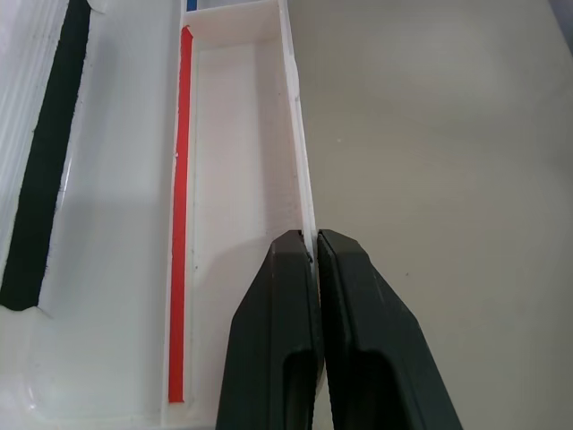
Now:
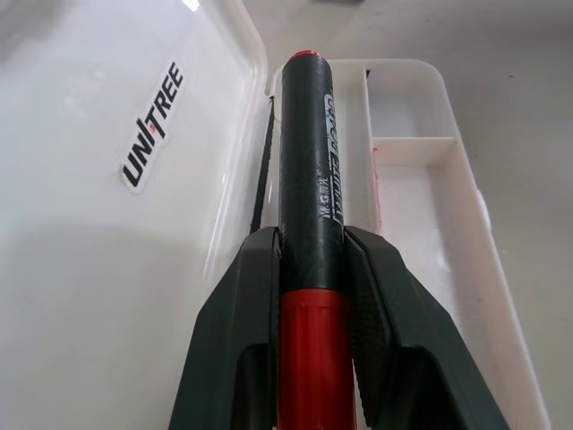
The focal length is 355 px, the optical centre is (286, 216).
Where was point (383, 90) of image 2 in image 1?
out of view
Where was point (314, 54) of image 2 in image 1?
out of view
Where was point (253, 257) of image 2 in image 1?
on the gripper
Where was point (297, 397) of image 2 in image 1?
out of view
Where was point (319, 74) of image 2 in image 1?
out of view
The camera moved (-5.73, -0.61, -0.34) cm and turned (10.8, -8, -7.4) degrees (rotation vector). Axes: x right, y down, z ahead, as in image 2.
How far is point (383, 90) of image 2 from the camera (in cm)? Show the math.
Same point in image 1: out of view, so can't triangulate
Estimated depth ≈ 19.9 cm
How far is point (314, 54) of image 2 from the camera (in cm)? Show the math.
Same point in image 1: out of view, so can't triangulate
Estimated depth ≈ 13.1 cm
